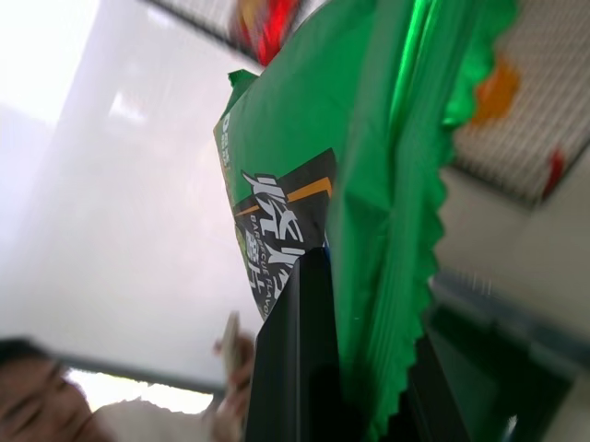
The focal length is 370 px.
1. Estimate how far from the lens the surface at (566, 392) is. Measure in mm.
150 millimetres
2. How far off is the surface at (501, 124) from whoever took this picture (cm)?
31.7 centimetres
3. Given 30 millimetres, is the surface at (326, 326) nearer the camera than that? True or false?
false
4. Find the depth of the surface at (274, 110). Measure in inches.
4.1 inches
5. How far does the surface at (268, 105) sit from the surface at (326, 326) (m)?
0.069 metres
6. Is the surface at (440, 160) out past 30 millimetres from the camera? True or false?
true
